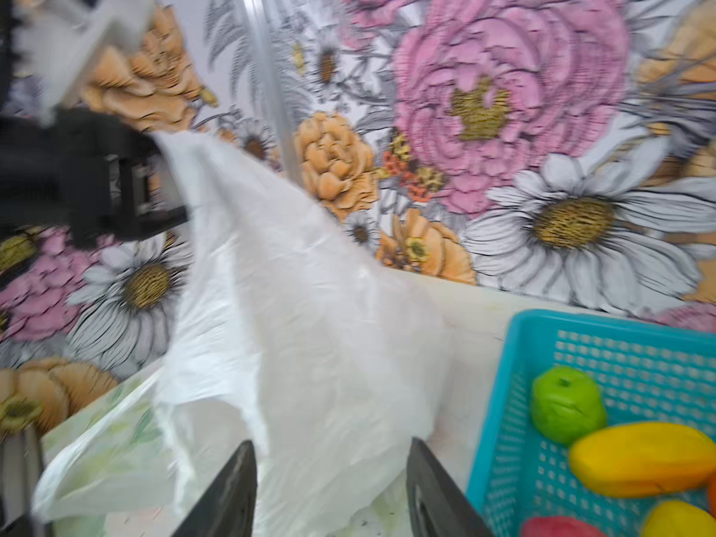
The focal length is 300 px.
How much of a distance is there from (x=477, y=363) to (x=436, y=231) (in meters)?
0.30

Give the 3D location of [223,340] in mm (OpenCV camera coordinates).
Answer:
(-85, 43, 181)

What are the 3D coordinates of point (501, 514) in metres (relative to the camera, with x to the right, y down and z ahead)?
(0.122, 0.198, 0.261)

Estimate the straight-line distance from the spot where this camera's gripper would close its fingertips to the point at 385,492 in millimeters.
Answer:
297

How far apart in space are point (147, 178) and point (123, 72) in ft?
1.81

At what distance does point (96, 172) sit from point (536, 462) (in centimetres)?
44.7

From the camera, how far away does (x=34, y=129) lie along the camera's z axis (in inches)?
5.73

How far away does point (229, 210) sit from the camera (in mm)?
189

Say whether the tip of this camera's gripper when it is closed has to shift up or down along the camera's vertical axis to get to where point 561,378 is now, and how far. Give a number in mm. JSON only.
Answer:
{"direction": "down", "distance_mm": 57}

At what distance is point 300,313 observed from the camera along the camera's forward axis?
8.54 inches

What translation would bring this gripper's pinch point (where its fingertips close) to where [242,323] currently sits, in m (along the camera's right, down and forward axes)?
(-0.063, -0.023, 0.091)

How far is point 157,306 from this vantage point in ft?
2.07

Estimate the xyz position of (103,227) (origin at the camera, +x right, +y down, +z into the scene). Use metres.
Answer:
(-0.137, -0.021, 0.151)

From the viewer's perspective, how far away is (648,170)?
0.44 metres

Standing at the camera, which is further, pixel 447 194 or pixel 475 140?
pixel 447 194

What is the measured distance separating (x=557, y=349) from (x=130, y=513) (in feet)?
1.84

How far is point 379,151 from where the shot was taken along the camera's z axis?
0.68 m

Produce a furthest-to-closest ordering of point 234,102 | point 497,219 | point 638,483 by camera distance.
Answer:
point 234,102 > point 497,219 > point 638,483

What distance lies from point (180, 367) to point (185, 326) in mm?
25

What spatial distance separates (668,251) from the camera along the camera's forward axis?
0.46m

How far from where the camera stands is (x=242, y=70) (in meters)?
0.71

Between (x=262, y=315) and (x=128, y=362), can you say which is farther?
(x=128, y=362)

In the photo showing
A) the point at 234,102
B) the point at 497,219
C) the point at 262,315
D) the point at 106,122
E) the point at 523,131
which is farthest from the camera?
the point at 234,102

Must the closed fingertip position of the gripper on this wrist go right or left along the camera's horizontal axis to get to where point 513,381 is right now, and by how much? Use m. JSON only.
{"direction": "right", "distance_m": 0.168}

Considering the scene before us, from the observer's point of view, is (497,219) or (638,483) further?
(497,219)

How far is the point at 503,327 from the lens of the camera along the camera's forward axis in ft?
1.72

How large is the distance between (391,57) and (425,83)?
0.271ft
